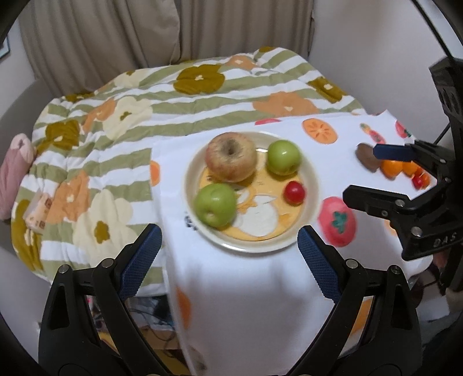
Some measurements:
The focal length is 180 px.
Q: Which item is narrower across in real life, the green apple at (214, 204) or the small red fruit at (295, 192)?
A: The small red fruit
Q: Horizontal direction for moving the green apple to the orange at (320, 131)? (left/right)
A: Right
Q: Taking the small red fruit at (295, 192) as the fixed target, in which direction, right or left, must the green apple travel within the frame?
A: Right
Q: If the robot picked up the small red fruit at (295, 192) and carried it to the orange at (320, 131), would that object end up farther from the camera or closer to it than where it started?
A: Farther
